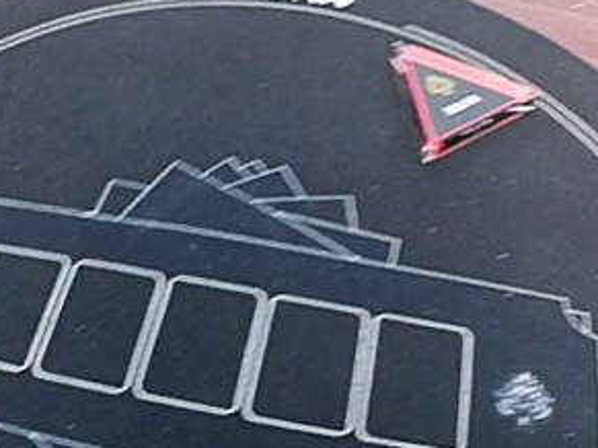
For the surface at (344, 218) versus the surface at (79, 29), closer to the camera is the surface at (344, 218).
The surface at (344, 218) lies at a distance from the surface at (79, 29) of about seventeen centimetres.
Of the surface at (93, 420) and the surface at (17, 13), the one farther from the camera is the surface at (17, 13).
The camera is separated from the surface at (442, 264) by twenty-five centimetres.
